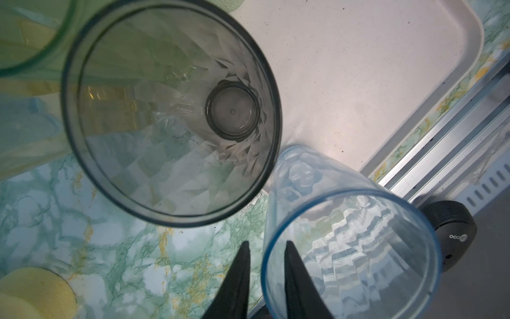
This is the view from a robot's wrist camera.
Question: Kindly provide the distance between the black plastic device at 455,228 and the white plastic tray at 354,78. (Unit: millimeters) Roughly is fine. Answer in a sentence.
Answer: The real-world distance between the black plastic device at 455,228 and the white plastic tray at 354,78 is approximately 196 millimetres.

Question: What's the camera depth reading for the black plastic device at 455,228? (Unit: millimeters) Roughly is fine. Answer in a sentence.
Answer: The depth at the black plastic device at 455,228 is 202 millimetres.

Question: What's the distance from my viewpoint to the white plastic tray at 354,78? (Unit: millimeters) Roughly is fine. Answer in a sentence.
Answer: The distance between the lens and the white plastic tray at 354,78 is 197 millimetres.

